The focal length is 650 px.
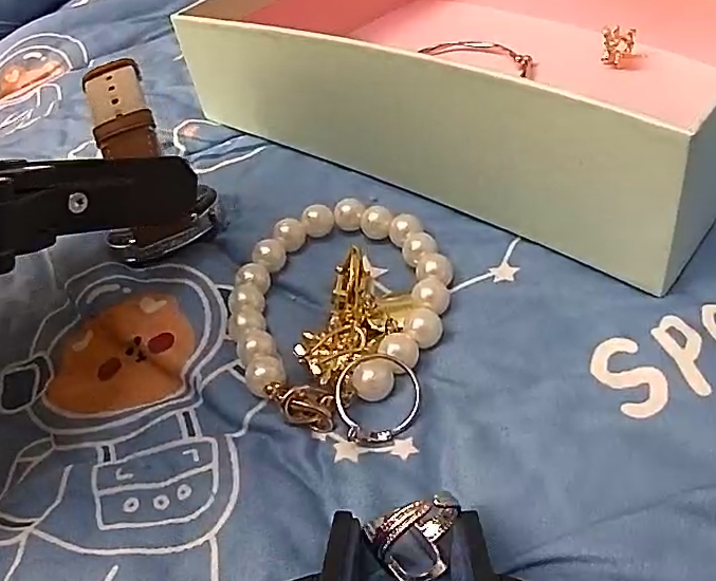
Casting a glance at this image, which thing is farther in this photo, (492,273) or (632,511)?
(492,273)

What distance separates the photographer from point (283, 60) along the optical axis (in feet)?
0.663

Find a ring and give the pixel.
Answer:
[415,536]

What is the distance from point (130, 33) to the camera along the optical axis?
13.21 inches

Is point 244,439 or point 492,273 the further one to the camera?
point 492,273

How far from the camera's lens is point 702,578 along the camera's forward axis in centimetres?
10.1

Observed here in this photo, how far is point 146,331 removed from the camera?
173 mm

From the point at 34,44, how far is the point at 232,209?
225mm

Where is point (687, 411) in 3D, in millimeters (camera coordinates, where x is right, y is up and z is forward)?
(73, -25, 128)

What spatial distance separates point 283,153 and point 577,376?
0.138 m

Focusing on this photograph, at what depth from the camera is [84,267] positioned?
201 mm

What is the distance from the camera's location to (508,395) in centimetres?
14.2

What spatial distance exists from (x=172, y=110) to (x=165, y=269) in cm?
11.0

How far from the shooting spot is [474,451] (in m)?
0.134

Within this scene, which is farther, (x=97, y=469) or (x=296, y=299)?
(x=296, y=299)

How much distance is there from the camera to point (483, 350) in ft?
0.502

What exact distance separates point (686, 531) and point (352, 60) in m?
0.149

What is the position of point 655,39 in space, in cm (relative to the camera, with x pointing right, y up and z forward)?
(12.7, 11.4, 25.0)
